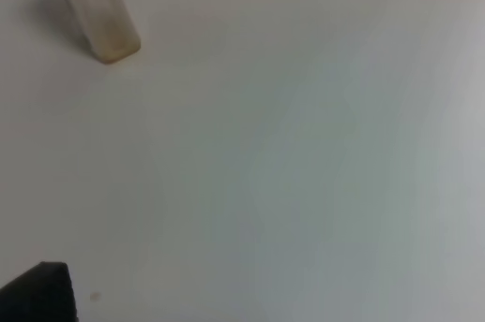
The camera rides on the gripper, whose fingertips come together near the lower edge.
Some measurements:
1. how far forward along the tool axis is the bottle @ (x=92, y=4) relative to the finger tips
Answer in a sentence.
Ignoring sideways offset, the bottle @ (x=92, y=4) is ahead of the fingertips along the approach axis by 382 mm.
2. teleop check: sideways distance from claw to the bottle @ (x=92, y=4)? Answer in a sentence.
The TCP must translate sideways to align with the bottle @ (x=92, y=4), by 170 mm left.
